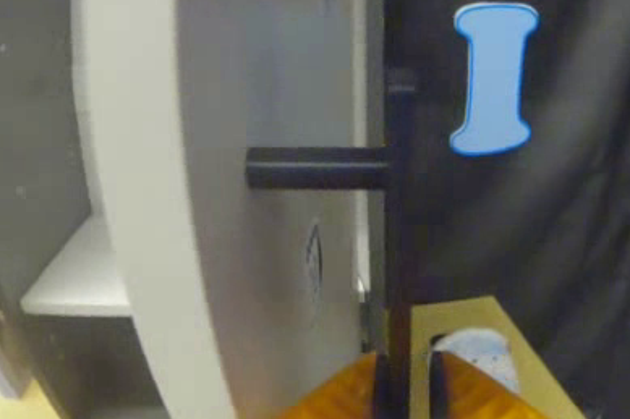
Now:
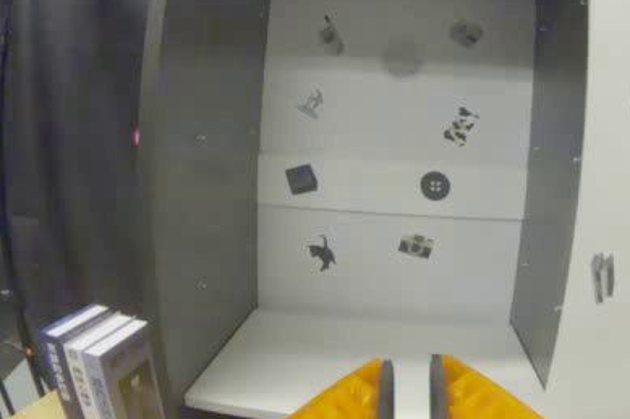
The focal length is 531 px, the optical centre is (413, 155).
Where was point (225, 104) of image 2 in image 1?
[25, 23]
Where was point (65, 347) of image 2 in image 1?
out of view
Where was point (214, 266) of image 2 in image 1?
[31, 177]
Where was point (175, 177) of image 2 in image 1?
out of view
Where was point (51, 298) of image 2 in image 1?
out of view
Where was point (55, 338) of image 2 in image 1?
out of view
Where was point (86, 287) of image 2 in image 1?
out of view
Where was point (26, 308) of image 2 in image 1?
out of view
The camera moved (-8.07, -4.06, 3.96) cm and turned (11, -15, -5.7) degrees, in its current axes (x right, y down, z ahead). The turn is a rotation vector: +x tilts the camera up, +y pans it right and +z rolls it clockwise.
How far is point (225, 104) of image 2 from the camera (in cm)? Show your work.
Same point in image 1: (25, 23)
Lens distortion: too large to triangulate
Depth by eye: about 53.1 cm
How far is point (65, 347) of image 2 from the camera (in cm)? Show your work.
Same point in image 1: out of view, so can't triangulate
Depth by eye: about 54.7 cm
